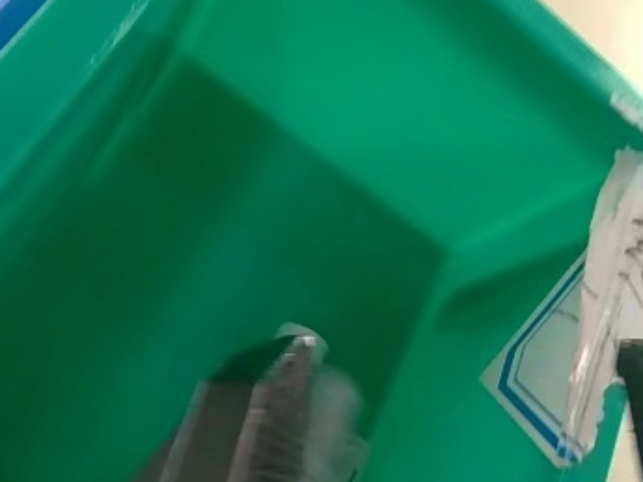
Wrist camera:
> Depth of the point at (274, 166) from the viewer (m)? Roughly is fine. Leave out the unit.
0.20
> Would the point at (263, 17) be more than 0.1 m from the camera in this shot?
Yes.
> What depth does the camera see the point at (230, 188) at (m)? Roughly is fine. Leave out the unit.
0.20
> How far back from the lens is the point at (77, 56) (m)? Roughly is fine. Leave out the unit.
0.11
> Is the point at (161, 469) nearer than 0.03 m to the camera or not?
No.
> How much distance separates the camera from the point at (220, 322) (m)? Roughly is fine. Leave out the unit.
0.18
